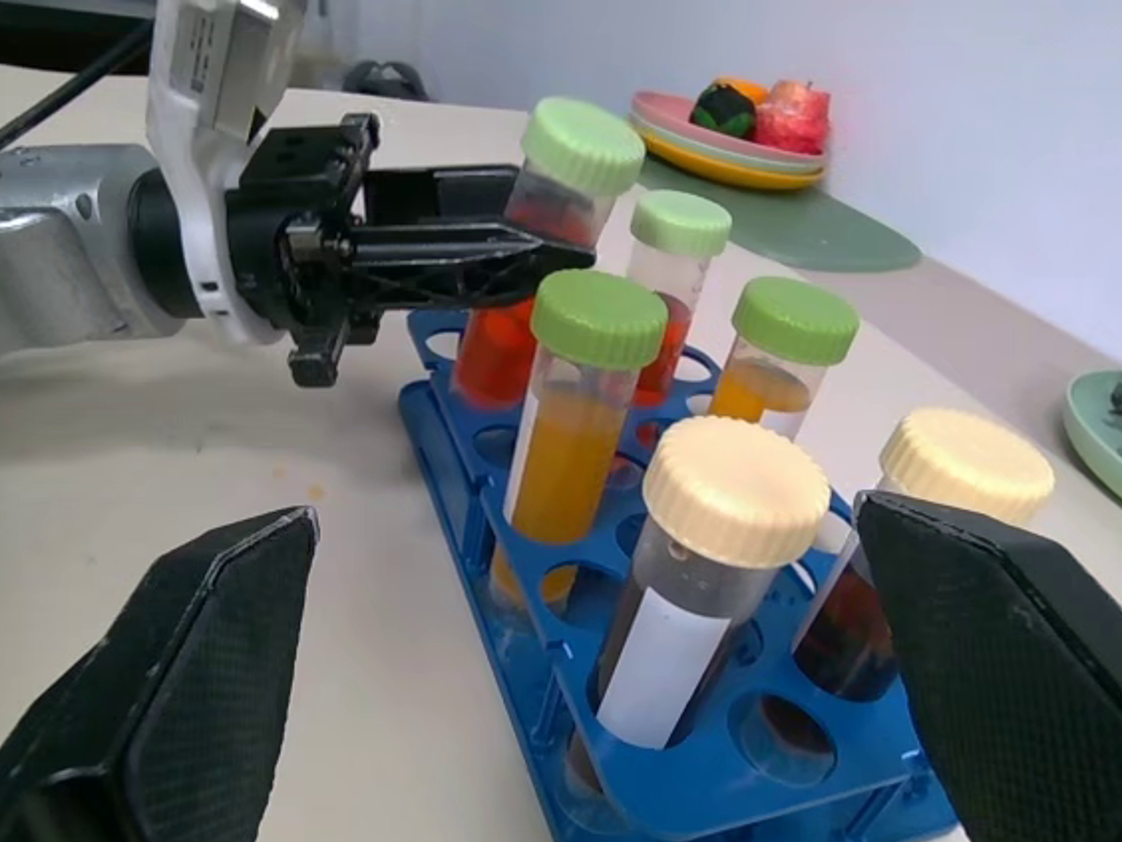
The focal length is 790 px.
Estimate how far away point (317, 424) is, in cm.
32.9
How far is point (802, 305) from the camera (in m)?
0.225
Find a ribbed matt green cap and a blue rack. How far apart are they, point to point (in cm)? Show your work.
Ribbed matt green cap: at (595, 319), depth: about 18.9 cm
Blue rack: at (707, 821), depth: about 16.9 cm
Gap in the image plane: about 11.5 cm
Depth gap = 18.9 - 16.9 = 2.0 cm
Distance = sqrt(gap in the image plane^2 + depth gap^2) = sqrt(11.5^2 + 2.0^2) = 11.7 cm
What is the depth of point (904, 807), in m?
0.219
